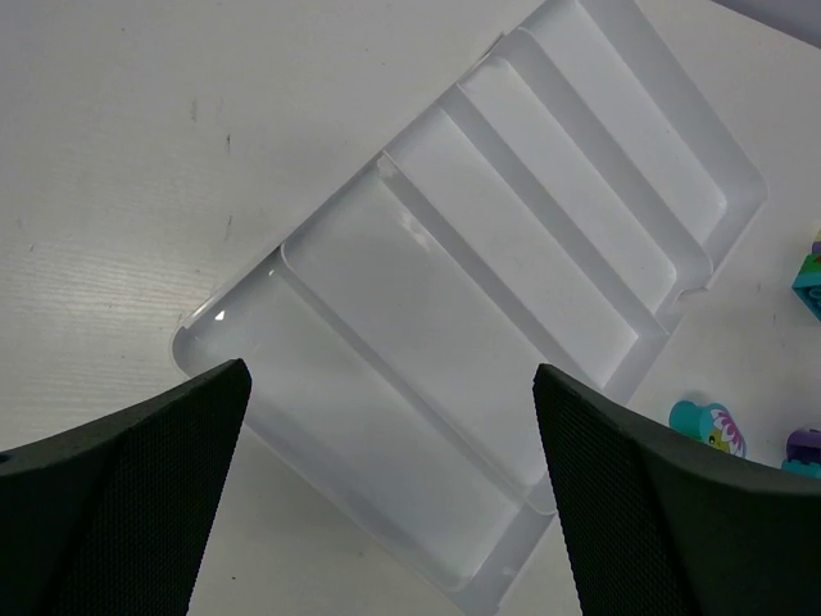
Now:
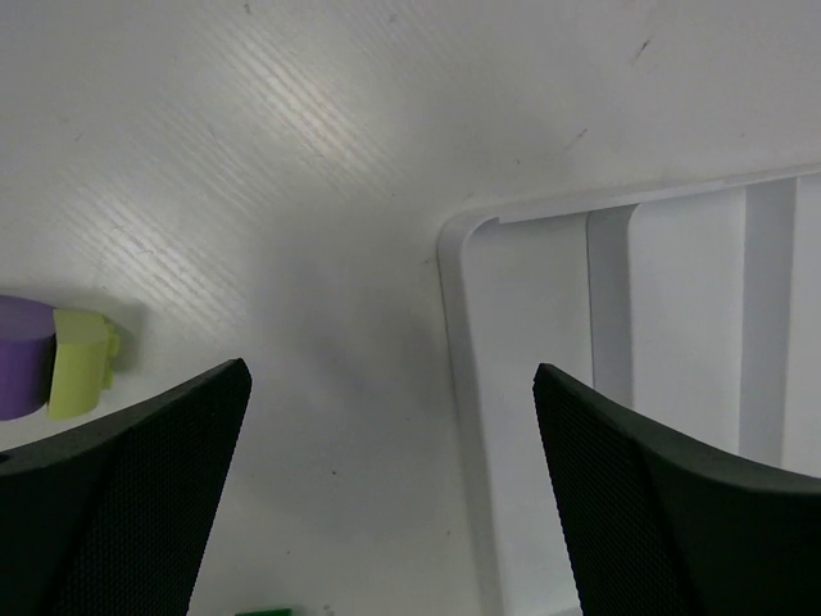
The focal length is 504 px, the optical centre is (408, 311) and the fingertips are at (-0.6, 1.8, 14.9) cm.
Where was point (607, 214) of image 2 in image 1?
[279, 260]
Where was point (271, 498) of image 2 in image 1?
out of view
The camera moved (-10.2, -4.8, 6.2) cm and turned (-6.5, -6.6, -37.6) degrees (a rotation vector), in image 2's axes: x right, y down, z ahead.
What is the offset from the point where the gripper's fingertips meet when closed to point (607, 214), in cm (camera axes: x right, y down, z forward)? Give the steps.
In image 1: (279, 260)
Lens distortion: small
Corrected for the turn = (279, 260) rotated by (6.5, 6.6, 37.6) degrees = (409, 156)
Disparity in x = 409 − 607 = -198 px
Pixels from centre = 409 − 408 = 1 px
Depth = (focal length × move right − pixels from centre × move ahead) / disparity = (504 × (-10.2) − 1 × 6.2) / (-198) = (-5140.8 − 6.2) / (-198) = -5147 / (-198) = 26.0 cm
Right of the camera = (x − centre x) × depth / focal length = (607 − 408) × 26.0 / 504 = 10.3 cm
Down from the camera = (y − centre y) × depth / focal length = (214 − 311) × 26.0 / 504 = -5.0 cm
Offset = (right, down, depth) − fingertips = (10.3, -5.0, 26.0) − (-0.6, 1.8, 14.9) = (10.9, -6.8, 11.1) cm
Is that point where the fingertips would close? no
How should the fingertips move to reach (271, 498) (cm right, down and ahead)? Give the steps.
In image 1: out of view, so can't triangulate
Depth ≈ 27.3 cm
Right of the camera = (x − centre x) × depth / focal length = (271 − 408) × 27.3 / 504 = -7.4 cm
Down from the camera = (y − centre y) × depth / focal length = (498 − 311) × 27.3 / 504 = 10.1 cm
Offset = (right, down, depth) − fingertips = (-7.4, 10.1, 27.3) − (-0.6, 1.8, 14.9) = (-6.8, 8.3, 12.4) cm
Is that point where the fingertips would close? no
